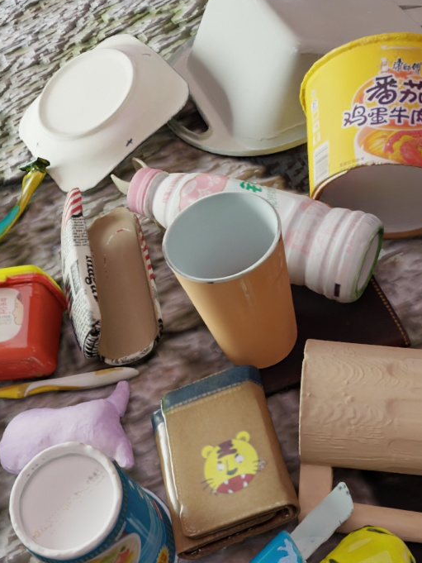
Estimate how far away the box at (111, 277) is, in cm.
62.5
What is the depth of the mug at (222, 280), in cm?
53.3
